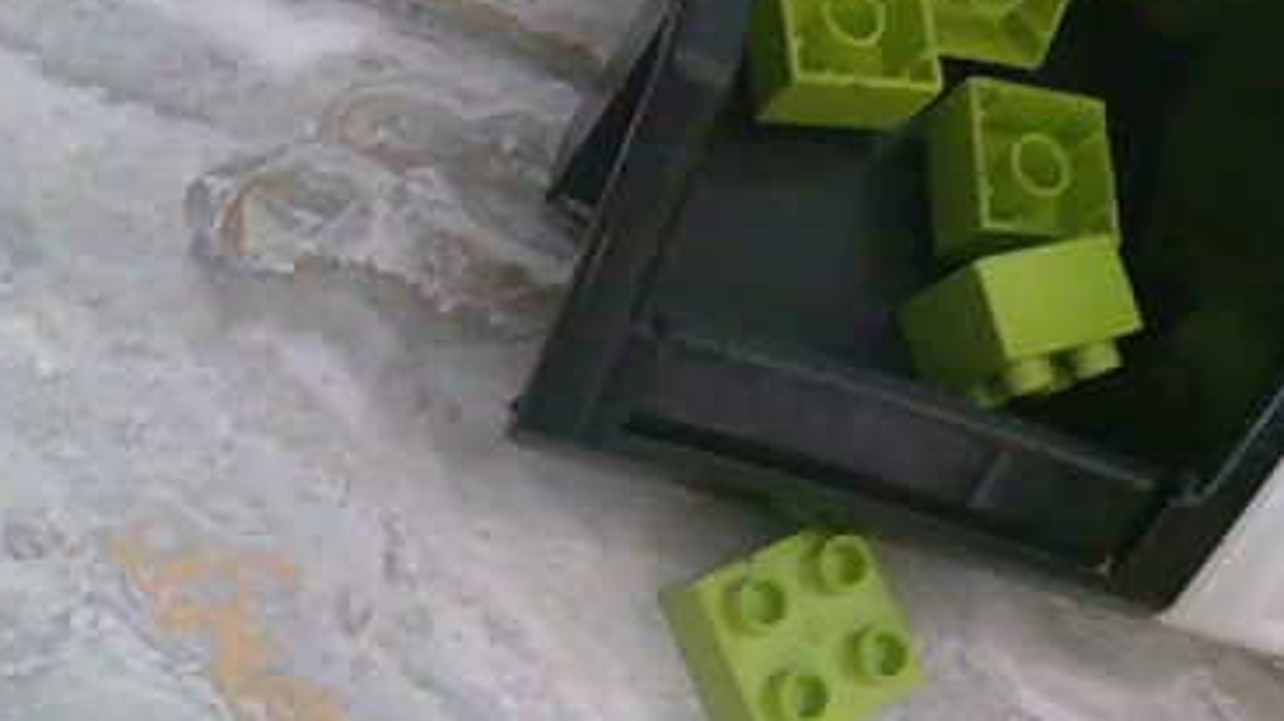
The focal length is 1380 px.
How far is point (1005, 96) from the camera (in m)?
0.269
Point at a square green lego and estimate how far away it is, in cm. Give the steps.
Location: (792, 642)
Opposite edges: (697, 686), (893, 601)
Size in the image = sqrt((893 - 697)**2 + (686 - 601)**2) = 214 px
Actual size ~ 3.5 cm
Depth = focal length * actual size / size in the image = 1380 * 3.5 / 214 = 22.6 cm
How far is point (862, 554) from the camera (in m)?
0.229
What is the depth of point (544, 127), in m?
0.254
